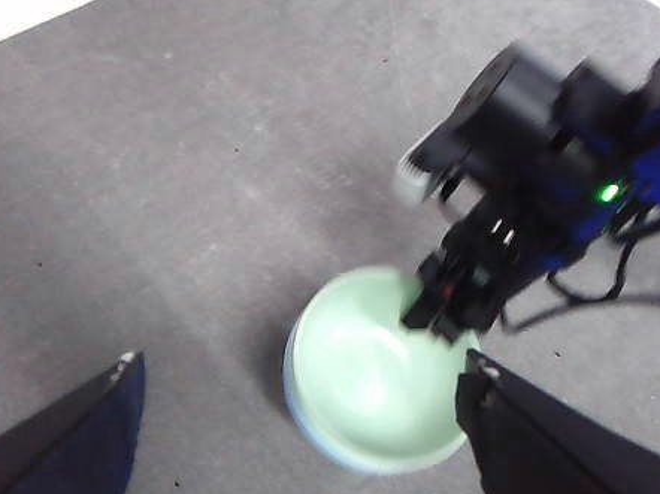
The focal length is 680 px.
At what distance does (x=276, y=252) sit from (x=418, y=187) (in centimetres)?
24.9

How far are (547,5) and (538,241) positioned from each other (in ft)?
1.987

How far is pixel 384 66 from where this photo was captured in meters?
0.814

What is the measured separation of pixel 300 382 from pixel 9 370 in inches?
10.30

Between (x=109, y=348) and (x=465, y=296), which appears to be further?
(x=109, y=348)

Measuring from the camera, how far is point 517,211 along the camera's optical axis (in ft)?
1.374

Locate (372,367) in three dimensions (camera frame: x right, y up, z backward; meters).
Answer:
(0.032, -0.092, -0.519)

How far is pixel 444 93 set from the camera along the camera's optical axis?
800 mm

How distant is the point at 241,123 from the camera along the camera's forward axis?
74.0 centimetres

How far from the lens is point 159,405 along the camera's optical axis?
557 mm

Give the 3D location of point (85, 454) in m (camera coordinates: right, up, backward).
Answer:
(-0.036, -0.031, -0.100)

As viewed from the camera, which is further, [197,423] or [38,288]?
[38,288]

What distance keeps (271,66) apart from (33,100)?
26.6cm

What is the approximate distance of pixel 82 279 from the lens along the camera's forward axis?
24.16 inches

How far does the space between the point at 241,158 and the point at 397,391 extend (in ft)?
1.048

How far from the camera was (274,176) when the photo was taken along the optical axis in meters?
0.704

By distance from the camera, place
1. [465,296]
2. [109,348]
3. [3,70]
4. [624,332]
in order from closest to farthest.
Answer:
1. [465,296]
2. [109,348]
3. [624,332]
4. [3,70]

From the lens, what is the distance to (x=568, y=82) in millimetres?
386

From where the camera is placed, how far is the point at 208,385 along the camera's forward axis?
57.1 centimetres

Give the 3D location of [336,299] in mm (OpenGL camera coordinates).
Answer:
(5, -40, -518)

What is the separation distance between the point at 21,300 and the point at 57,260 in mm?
49

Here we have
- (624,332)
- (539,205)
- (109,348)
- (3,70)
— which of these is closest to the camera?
(539,205)

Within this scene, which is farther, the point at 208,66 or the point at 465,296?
the point at 208,66
